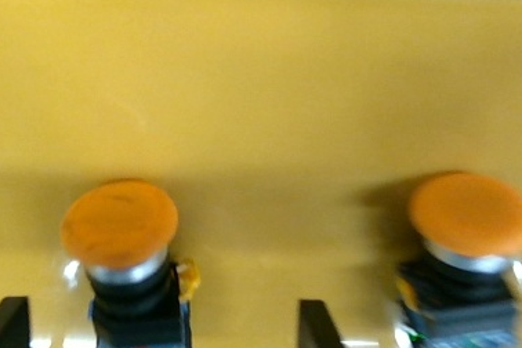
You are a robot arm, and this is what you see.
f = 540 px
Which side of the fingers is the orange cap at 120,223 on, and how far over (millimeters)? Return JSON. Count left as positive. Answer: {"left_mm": 18}
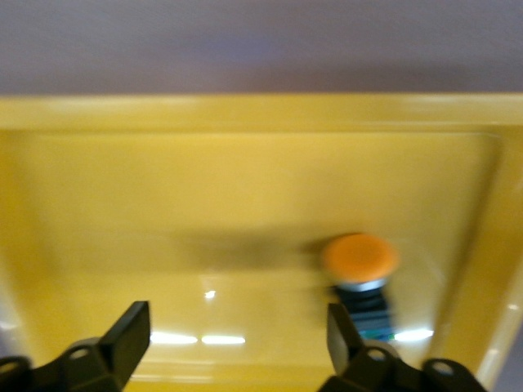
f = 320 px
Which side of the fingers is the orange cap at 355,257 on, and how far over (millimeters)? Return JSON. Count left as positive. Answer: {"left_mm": -67}
